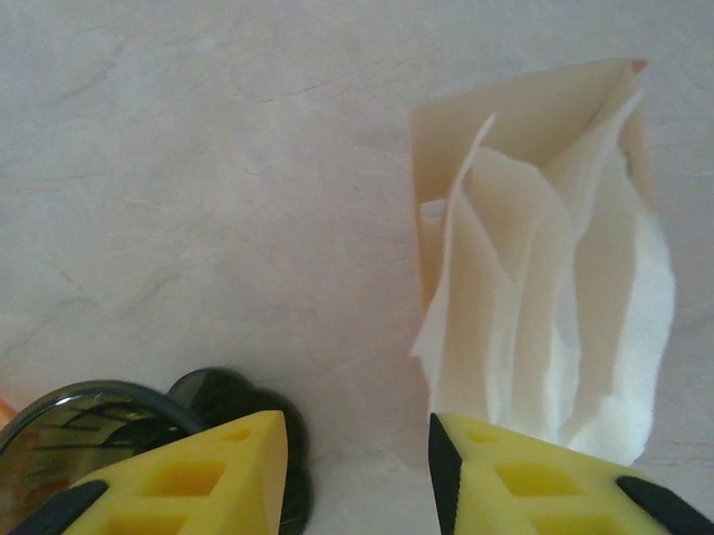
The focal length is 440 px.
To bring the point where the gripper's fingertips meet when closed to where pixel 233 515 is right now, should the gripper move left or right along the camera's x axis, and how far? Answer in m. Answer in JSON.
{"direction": "left", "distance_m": 0.017}

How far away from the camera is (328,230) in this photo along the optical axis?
8.56 inches

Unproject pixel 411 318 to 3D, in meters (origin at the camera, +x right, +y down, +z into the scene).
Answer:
(0.028, 0.023, 0.205)

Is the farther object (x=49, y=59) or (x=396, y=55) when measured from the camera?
(x=49, y=59)

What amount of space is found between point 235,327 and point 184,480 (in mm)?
153

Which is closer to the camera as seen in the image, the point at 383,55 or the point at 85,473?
the point at 85,473

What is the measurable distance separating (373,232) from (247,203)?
0.224 ft

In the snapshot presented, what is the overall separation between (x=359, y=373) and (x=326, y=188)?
0.302ft

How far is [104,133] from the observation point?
25.0 cm

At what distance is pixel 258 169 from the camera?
22.8cm

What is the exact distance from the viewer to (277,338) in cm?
21.7

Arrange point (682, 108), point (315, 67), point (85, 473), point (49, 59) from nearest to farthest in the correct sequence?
point (85, 473), point (682, 108), point (315, 67), point (49, 59)

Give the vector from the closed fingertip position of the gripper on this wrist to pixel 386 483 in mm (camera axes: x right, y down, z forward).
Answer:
(14, 63, 106)

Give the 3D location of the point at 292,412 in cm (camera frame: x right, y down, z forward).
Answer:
(-2.8, 6.9, 20.9)

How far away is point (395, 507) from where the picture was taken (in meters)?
0.197

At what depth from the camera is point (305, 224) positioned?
0.220m

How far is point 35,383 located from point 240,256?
13.8cm

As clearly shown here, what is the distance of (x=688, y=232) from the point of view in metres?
0.186

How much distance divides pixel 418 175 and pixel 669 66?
12.1 cm

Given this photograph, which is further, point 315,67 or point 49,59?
point 49,59

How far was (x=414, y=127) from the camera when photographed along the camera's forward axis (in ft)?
0.704

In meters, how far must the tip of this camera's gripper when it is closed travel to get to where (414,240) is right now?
0.129

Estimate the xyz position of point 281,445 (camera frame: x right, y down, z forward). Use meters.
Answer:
(-0.014, 0.036, 0.089)

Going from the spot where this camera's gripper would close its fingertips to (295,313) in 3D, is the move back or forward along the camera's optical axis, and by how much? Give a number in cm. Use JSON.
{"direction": "forward", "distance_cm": 12.3}

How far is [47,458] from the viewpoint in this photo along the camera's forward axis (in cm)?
15.3

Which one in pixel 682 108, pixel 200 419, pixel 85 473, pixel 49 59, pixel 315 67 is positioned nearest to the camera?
pixel 200 419

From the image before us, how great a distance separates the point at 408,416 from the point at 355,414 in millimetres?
25
